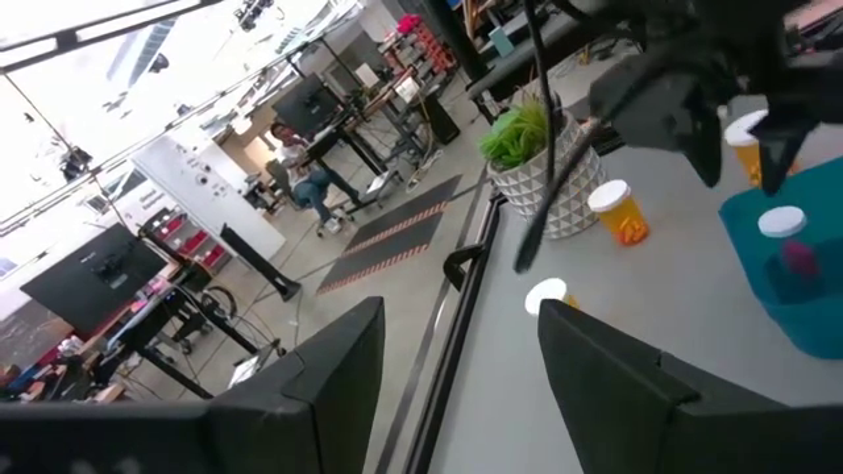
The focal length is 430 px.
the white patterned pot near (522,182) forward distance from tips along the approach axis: 43 cm
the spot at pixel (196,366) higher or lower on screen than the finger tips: Lower
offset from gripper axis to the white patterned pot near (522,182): Right by 11 cm, then down by 6 cm
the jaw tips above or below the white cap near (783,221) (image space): Below
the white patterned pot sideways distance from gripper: Right by 11 cm
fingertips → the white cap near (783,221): 31 cm
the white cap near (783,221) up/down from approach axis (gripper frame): Down by 3 cm
